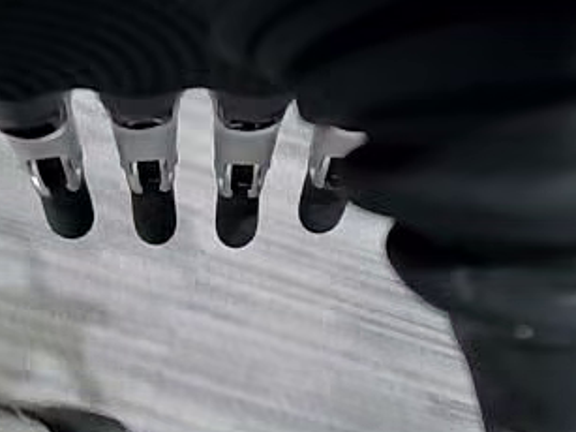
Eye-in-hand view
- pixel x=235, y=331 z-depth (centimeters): 63.1
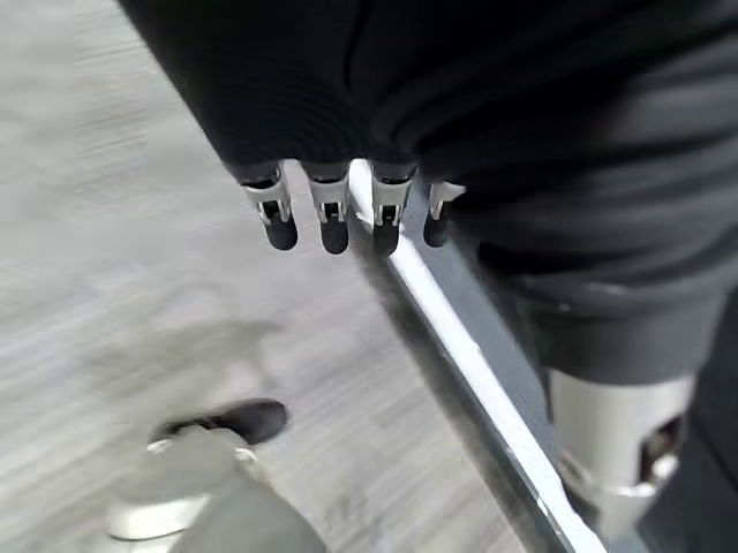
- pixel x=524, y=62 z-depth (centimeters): 4.4
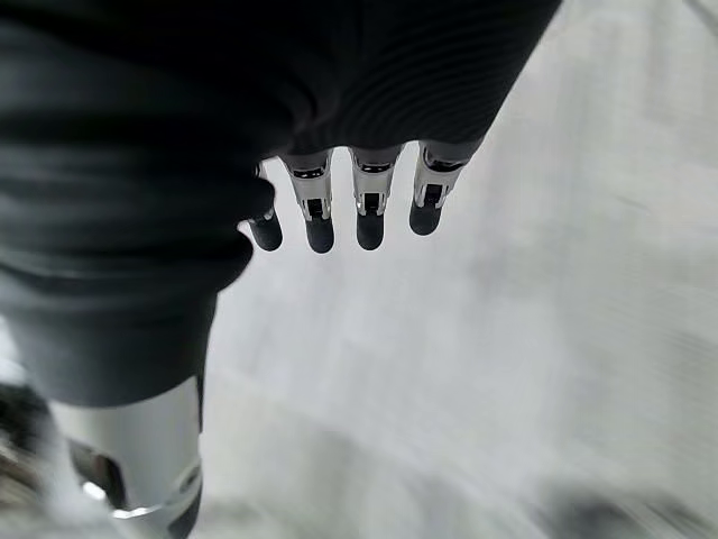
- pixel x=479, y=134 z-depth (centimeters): 10.0
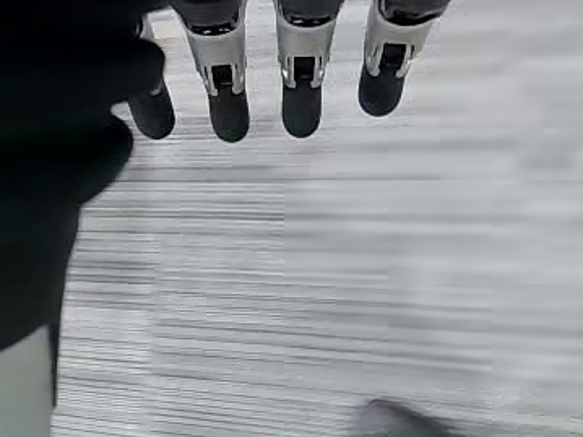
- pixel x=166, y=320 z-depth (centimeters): 66.4
